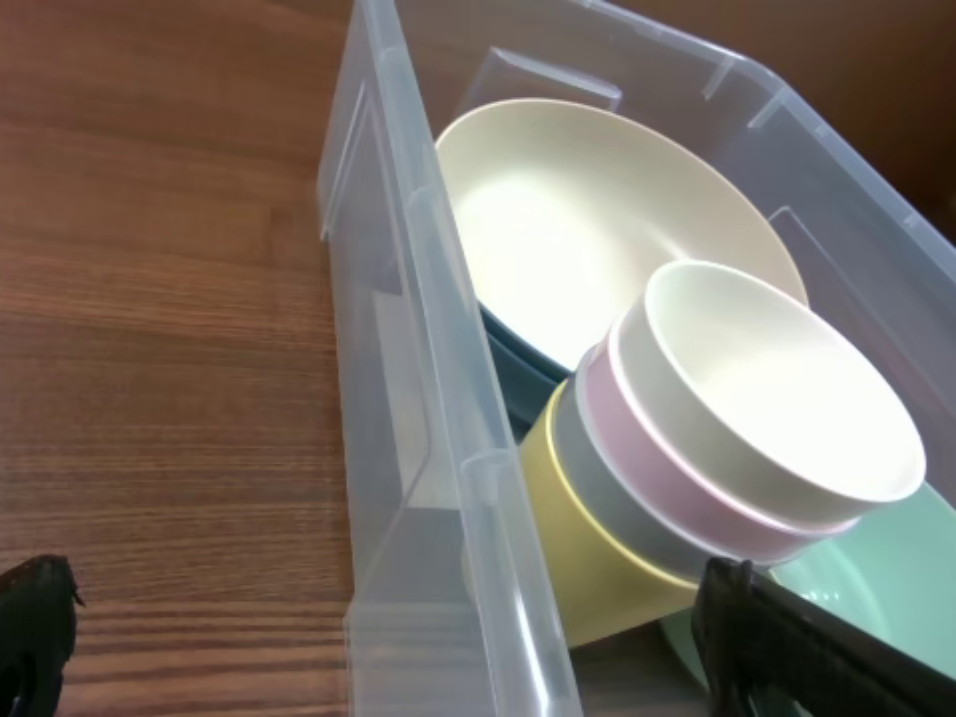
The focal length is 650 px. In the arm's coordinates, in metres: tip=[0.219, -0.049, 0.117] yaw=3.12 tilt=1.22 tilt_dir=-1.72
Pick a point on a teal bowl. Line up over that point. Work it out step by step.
Teal bowl: at (925, 578)
Going straight down, the gripper lands: below the image
Offset right in the image ≈ 0.250 m
Offset up in the image ≈ 0.068 m
Image right, in the arm's axes = (cos(yaw), sin(yaw)) = (cos(3.12), sin(3.12)) = (-1.000, 0.022)
Image up, in the arm's axes = (-sin(yaw), cos(yaw)) = (-0.022, -1.000)
Move = offset right × image right + offset up × image up = 0.250 × (-1.000, 0.022) + 0.068 × (-0.022, -1.000) = (-0.251, -0.062) m
Target = tip + move = (0.219, -0.049) + (-0.251, -0.062) = (-0.032, -0.111) m
Length of the move = √((-0.251)² + (-0.062)²) = 0.259 m
Lined up to begin with (within 0.02 m)? 0.259 ≥ 0.02, so no
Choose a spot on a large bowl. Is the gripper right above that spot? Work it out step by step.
Large bowl: at (586, 220)
Going straight down, the gripper lands: below the image
Offset right in the image ≈ 0.150 m
Offset up in the image ≈ 0.276 m
Image right, in the arm's axes = (cos(yaw), sin(yaw)) = (cos(3.12), sin(3.12)) = (-1.000, 0.022)
Image up, in the arm's axes = (-sin(yaw), cos(yaw)) = (-0.022, -1.000)
Move = offset right × image right + offset up × image up = 0.150 × (-1.000, 0.022) + 0.276 × (-0.022, -1.000) = (-0.156, -0.273) m
Target = tip + move = (0.219, -0.049) + (-0.156, -0.273) = (0.063, -0.322) m
Length of the move = √((-0.156)² + (-0.273)²) = 0.314 m
Lined up (within 0.02 m)? 0.314 ≥ 0.02, so no
